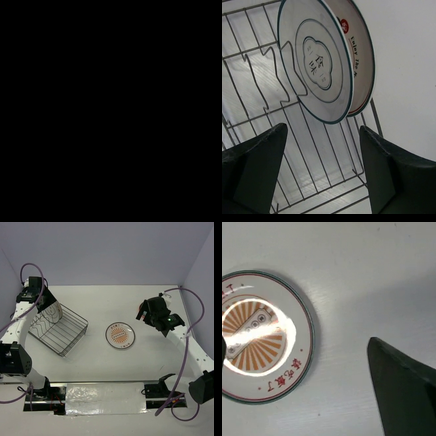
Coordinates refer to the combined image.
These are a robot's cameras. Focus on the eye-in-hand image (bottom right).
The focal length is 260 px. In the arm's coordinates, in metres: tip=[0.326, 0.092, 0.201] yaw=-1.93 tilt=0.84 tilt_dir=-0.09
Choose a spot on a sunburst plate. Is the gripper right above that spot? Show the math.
Sunburst plate: at (253, 335)
Going straight down, the gripper lands at: (342, 315)
Gap right in the image ~ -0.122 m
Gap up in the image ~ -0.031 m
Image right, in the arm's axes = (cos(yaw), sin(yaw)) = (cos(-1.93), sin(-1.93)) = (-0.352, -0.936)
Image up, in the arm's axes = (-sin(yaw), cos(yaw)) = (0.936, -0.352)
Move = gap right * image right + gap up * image up = -0.122 * (-0.352, -0.936) + (-0.031) * (0.936, -0.352) = (0.014, 0.125) m
New position = tip + move = (0.326, 0.092) + (0.014, 0.125) = (0.340, 0.217) m
Length of the move = sqrt(0.014**2 + 0.125**2) = 0.126 m
Lined up (within 0.02 m)? 0.126 >= 0.02, so no
